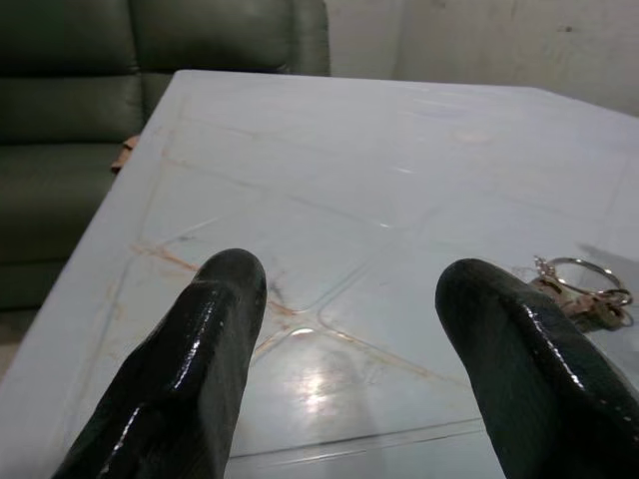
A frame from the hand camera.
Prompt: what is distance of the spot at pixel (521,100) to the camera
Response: 30.4 inches

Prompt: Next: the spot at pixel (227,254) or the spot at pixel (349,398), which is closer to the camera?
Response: the spot at pixel (227,254)

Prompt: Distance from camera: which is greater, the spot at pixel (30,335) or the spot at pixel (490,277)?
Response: the spot at pixel (30,335)

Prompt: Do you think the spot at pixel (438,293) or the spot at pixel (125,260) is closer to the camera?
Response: the spot at pixel (438,293)

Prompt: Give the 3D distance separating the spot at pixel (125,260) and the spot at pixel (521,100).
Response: 30.6 inches

